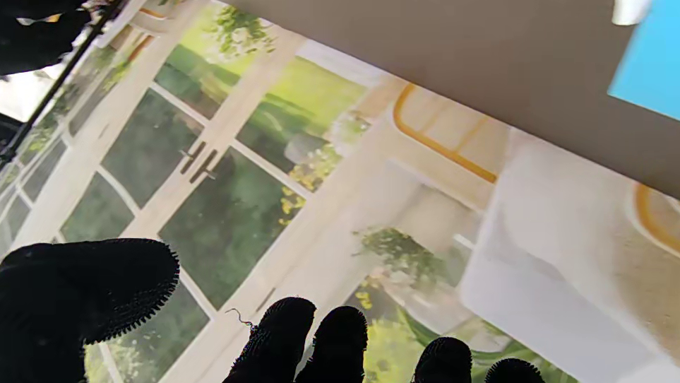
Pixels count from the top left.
> Is the spot at (383, 304) less than 20 cm out from the lens? Answer yes or no.
No
> How far back from the lens is the spot at (30, 191)? Use cm. Number only.
83.2
> For my depth test, please say which of the spot at (566, 136) and the spot at (111, 374) is the farther object.
spot at (111, 374)
> Please report the distance between the lens and the spot at (354, 48). Use cm. Number only.
59.2
> Can you tell how far the spot at (327, 135) is from the camera? Use cm. Number only.
56.8
> Range to the spot at (164, 357)? Use cm. Number only.
50.8
